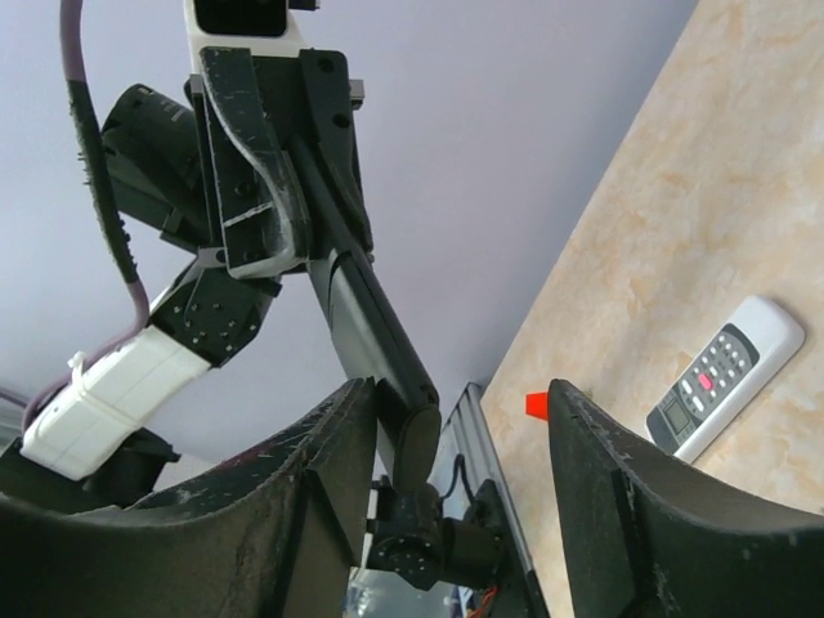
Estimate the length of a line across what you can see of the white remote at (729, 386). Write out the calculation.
Physical size ≈ 4.9 cm
Edge pixels: (696, 357), (748, 402)
Size in pixels = √((748 - 696)² + (402 - 357)²) = 69 px
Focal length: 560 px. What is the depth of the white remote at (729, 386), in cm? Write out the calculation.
Distance = focal length × physical size / size in pixels = 560 × 4.9 / 69 = 39.8 cm
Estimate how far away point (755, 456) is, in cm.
35.4
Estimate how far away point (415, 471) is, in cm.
15.2
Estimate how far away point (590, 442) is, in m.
0.097
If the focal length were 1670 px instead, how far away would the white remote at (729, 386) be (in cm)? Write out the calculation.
Distance = focal length × physical size / size in pixels = 1670 × 4.9 / 69 = 118.6 cm
